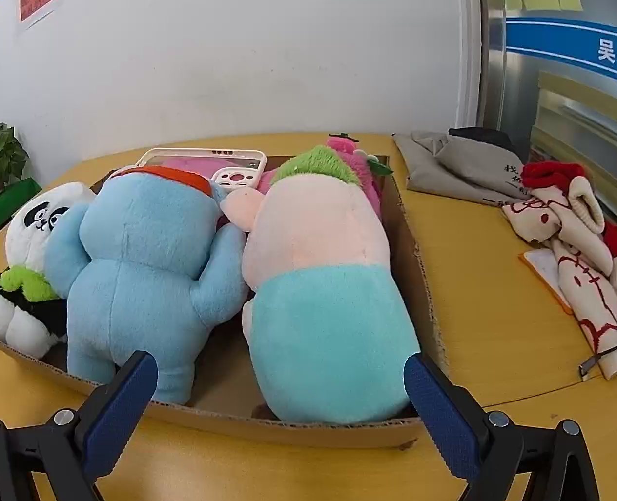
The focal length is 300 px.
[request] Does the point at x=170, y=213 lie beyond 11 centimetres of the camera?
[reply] yes
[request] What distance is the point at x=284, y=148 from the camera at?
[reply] 73.8 centimetres
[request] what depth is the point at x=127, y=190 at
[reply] 19.7 centimetres
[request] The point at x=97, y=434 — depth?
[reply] 5.3 centimetres
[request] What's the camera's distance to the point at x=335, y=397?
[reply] 13.4 centimetres
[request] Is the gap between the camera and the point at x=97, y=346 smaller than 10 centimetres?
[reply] no
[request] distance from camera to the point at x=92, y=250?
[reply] 19.1 centimetres
